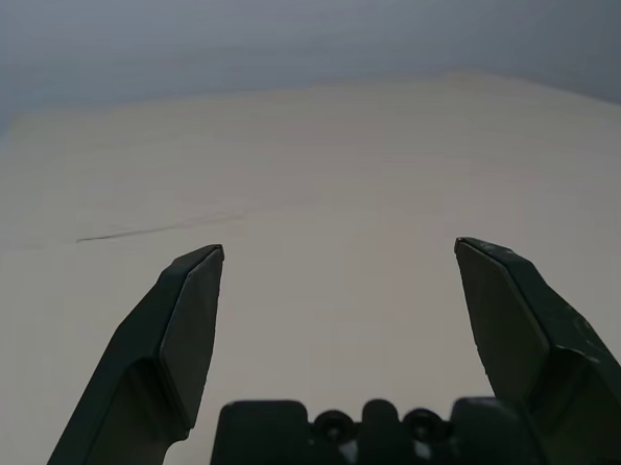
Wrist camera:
Q: Estimate depth: the spot at pixel x=532, y=122. A rough figure will do. Don't use digits.
A: Seventy-one centimetres
Q: Tell me the distance from the camera to the spot at pixel x=52, y=94. A rough figure will do. Don't use digits.
A: Eighty-four centimetres
Q: Estimate how far from the lens the spot at pixel x=189, y=450 is. A rough figure will do. Don't use digits.
A: Twenty-two centimetres
Q: Is the spot at pixel x=94, y=244 less than 80 centimetres away from where the picture was taken?
A: Yep
Q: The spot at pixel x=228, y=277 and the spot at pixel x=358, y=389: which of them is farther from the lens?
A: The spot at pixel x=228, y=277
